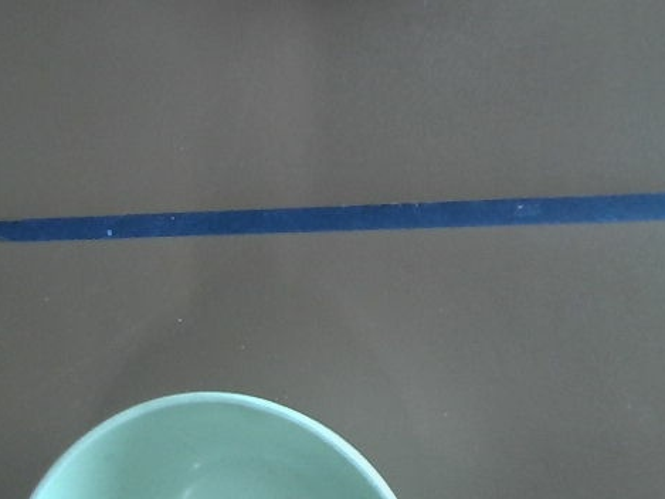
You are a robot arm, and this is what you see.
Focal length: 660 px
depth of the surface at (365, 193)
Roughly 25.4 centimeters.
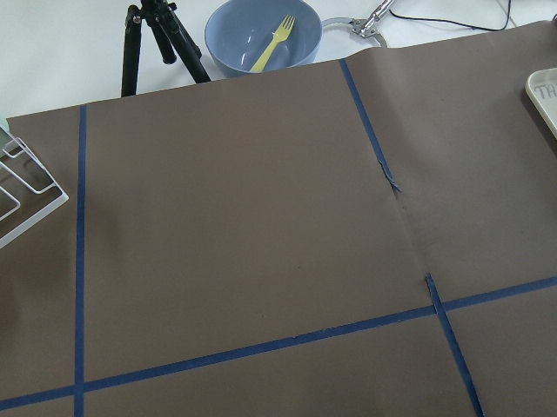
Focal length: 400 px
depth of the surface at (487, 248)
Roughly 48.4 centimeters.
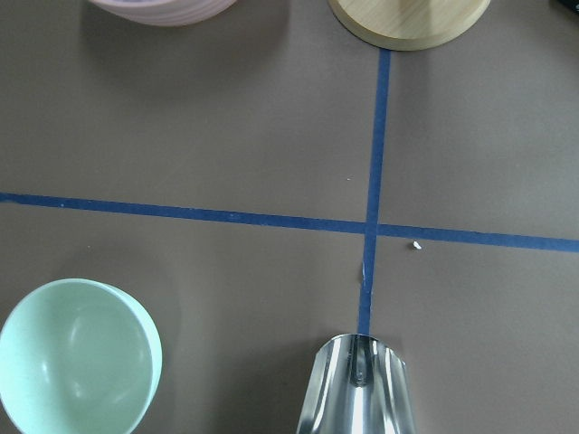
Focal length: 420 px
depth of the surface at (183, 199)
Roughly 38.2 centimeters.
